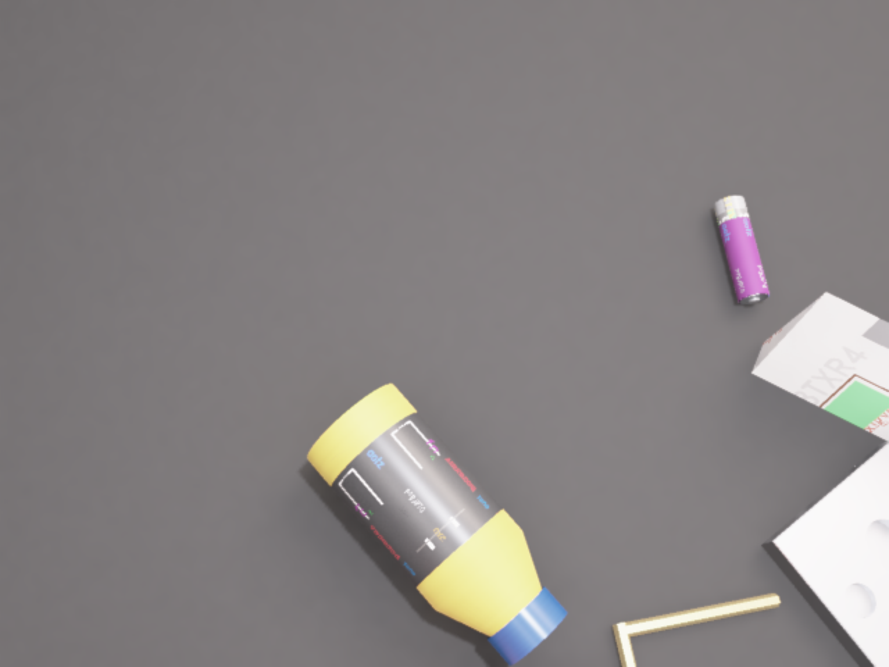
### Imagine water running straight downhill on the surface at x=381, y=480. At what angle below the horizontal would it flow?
Around 25°.

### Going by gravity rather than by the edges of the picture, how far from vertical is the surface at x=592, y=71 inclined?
Around 90°.

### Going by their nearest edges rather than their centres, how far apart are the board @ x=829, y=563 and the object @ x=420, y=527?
Around 97 mm.

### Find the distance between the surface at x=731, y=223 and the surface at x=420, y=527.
Around 211 mm.

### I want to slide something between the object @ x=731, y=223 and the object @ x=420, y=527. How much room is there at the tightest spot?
Around 154 mm.

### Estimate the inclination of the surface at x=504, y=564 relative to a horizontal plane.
Around 28°.

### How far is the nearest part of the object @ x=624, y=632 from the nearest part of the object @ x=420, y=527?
Around 28 mm.

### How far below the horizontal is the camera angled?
Around 69°.

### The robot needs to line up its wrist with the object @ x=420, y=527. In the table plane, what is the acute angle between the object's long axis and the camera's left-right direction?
Around 48°.

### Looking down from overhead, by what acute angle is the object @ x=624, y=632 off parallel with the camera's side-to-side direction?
Around 11°.

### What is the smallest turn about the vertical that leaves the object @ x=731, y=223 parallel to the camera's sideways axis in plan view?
Around 82°.

